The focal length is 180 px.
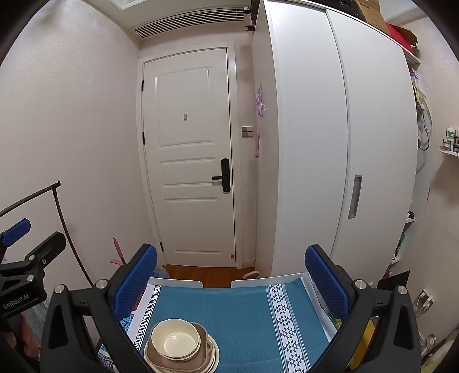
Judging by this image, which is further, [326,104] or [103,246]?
[103,246]

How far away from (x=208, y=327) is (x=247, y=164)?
3.736 feet

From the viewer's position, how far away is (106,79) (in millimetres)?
774

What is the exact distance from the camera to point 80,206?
0.718 metres

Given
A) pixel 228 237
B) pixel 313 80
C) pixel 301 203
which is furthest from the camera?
pixel 228 237

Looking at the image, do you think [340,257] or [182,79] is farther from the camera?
[182,79]

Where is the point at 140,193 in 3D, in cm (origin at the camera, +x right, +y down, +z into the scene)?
(-76.7, -1.8, 137.4)

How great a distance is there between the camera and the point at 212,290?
56.8 centimetres

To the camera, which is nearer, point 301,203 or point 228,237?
point 301,203

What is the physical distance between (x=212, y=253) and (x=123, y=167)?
1.125 metres

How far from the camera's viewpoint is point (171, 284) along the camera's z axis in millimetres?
587

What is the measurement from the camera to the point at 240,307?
496mm

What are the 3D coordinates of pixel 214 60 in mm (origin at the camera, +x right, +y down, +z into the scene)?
(-117, -1045, 1076)

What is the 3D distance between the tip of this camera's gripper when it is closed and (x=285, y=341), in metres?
0.463

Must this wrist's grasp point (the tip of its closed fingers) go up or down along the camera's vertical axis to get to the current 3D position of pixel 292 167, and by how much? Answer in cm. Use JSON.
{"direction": "up", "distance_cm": 13.9}

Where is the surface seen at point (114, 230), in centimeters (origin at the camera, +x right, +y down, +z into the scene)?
(-80.3, 25.0, 101.7)

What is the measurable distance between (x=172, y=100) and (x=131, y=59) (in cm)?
59.4

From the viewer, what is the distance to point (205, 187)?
143.3 cm

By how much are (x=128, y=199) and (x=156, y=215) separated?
0.392 meters

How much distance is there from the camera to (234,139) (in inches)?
50.65

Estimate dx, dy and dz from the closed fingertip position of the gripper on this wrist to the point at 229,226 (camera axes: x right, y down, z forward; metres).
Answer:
(0.000, 0.241, 1.417)

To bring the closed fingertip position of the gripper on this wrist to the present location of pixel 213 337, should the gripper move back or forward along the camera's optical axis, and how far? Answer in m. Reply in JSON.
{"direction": "forward", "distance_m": 0.256}

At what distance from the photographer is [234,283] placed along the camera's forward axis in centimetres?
58.5

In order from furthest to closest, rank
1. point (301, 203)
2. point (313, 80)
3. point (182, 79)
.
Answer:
point (182, 79)
point (301, 203)
point (313, 80)

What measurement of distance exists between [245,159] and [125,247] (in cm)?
115.1

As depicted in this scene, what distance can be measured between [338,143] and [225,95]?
923 millimetres

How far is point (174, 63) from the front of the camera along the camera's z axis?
1.089 m
